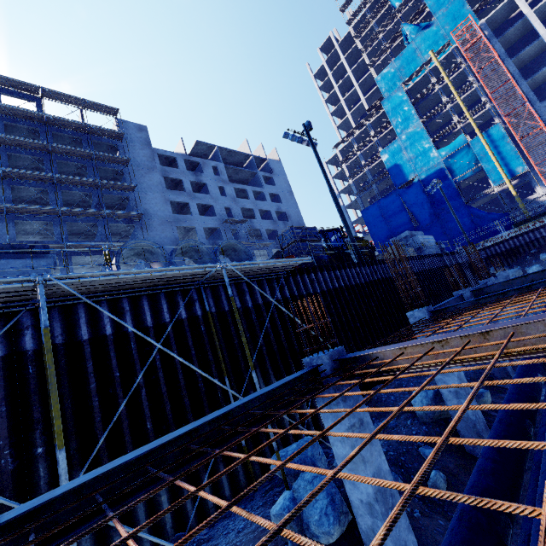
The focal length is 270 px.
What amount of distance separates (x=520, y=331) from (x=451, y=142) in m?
52.0

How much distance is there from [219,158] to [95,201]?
23165mm

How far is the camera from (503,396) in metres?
10.5

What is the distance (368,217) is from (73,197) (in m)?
48.2

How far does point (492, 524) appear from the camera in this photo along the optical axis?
399cm

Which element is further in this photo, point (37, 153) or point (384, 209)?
point (384, 209)

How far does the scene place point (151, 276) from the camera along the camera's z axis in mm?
7113

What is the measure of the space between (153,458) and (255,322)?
672cm

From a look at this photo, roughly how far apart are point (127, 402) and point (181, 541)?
639 centimetres

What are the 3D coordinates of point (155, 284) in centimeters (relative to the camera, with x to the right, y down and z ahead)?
(-336, 33, 781)

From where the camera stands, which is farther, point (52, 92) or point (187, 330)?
point (52, 92)

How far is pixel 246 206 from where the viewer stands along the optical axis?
1857 inches

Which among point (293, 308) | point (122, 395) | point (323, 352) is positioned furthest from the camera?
point (293, 308)

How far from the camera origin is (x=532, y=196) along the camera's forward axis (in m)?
38.4

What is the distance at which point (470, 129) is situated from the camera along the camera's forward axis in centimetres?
4544

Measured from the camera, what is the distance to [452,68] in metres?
43.1

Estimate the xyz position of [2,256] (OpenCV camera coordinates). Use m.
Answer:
(-9.23, -0.57, 9.34)

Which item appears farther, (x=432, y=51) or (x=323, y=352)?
(x=432, y=51)

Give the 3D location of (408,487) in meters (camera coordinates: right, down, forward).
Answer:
(0.60, 0.96, 1.22)

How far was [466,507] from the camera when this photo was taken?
4277 millimetres

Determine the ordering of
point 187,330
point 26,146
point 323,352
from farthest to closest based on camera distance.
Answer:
point 26,146 → point 187,330 → point 323,352

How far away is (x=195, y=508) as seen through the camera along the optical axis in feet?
21.5

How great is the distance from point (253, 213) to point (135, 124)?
889 inches
